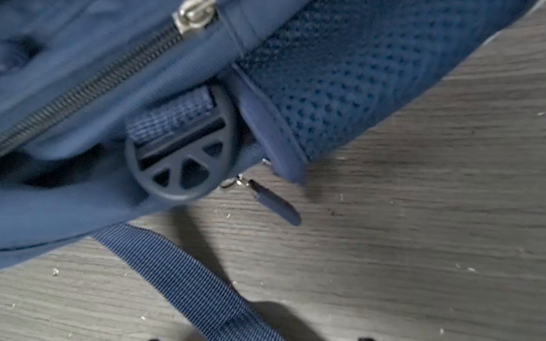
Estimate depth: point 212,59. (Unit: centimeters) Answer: 9.7 cm
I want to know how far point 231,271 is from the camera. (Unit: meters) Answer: 0.163 m
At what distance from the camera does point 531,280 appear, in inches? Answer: 4.8 in
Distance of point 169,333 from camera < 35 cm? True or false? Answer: True
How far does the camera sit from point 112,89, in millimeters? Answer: 98 mm
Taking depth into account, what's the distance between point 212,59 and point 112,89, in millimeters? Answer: 31 mm
